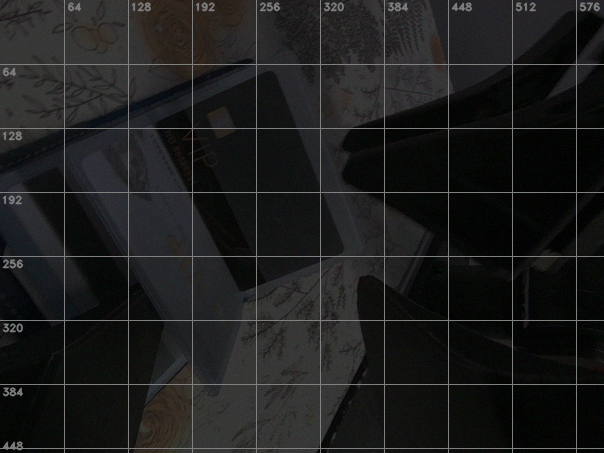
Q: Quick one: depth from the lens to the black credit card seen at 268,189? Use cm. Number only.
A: 16.7
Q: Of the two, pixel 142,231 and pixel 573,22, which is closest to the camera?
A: pixel 142,231
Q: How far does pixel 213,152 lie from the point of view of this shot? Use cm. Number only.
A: 16.1
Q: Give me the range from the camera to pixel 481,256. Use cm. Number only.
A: 17.0
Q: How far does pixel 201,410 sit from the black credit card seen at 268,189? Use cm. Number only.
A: 10.3
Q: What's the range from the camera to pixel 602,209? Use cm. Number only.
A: 16.0
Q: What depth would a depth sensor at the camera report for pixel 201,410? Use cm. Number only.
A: 17.7
